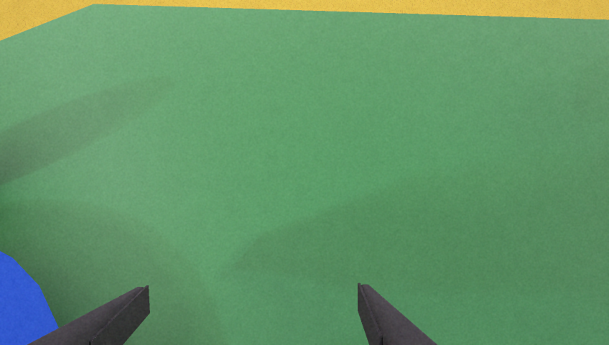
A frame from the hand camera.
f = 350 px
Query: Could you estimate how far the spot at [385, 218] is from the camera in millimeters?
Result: Approximately 166 mm
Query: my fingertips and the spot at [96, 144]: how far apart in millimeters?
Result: Approximately 167 mm
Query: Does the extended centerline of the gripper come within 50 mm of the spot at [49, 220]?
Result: No
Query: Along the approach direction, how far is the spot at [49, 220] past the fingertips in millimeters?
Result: Approximately 59 mm
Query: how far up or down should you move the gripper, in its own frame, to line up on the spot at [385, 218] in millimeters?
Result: Up: 14 mm
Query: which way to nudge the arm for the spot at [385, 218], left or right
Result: Right
